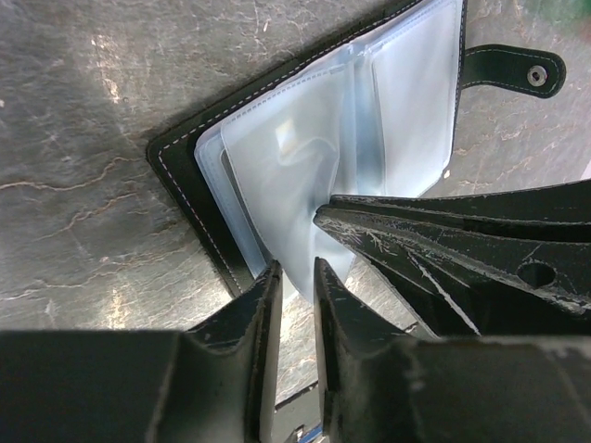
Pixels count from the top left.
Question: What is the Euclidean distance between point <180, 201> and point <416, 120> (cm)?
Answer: 11.4

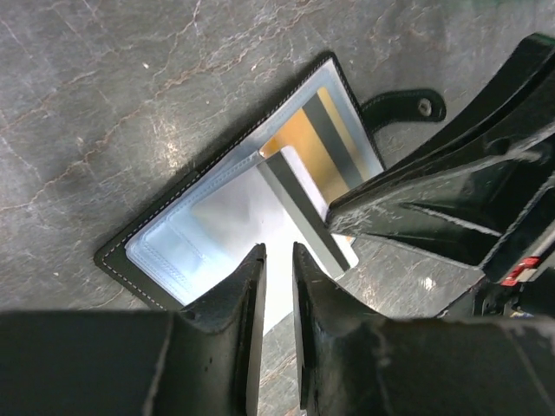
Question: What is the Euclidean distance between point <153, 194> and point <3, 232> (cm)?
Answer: 5.5

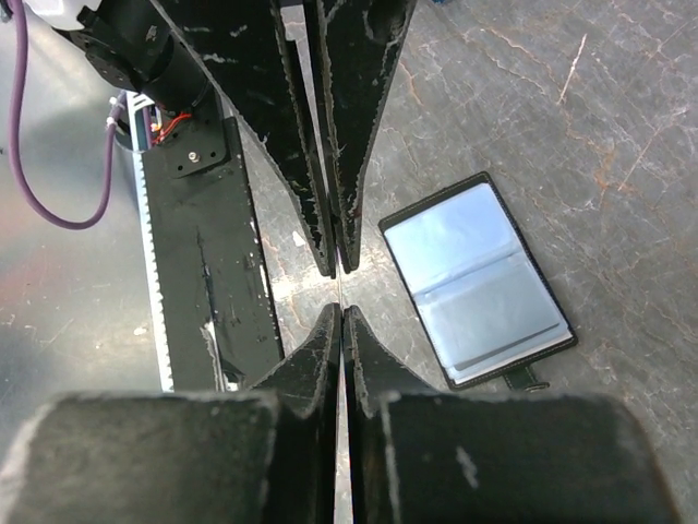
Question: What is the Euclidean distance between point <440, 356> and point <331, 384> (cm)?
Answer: 27.4

